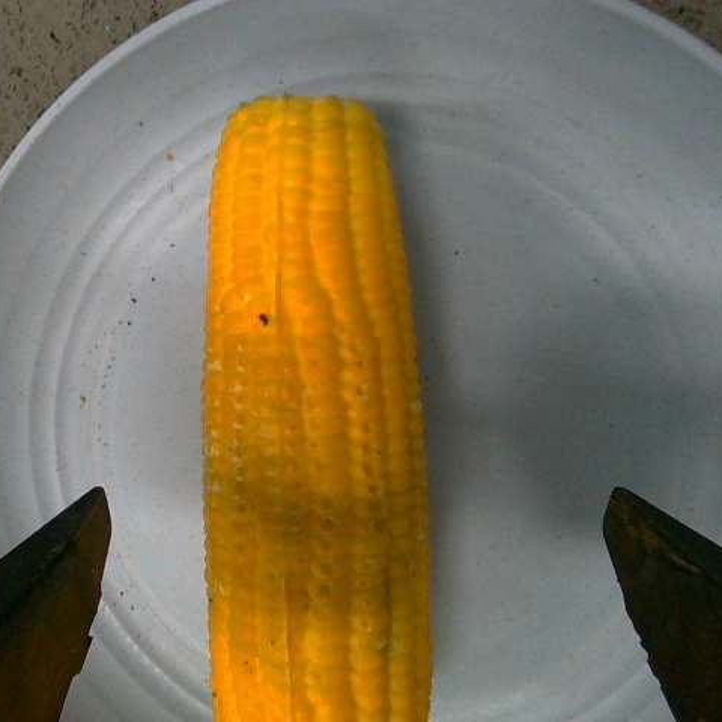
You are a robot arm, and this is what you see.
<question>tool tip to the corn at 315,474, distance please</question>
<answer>Straight-line range from the fingertips to the corn at 315,474: 0.013 m.</answer>
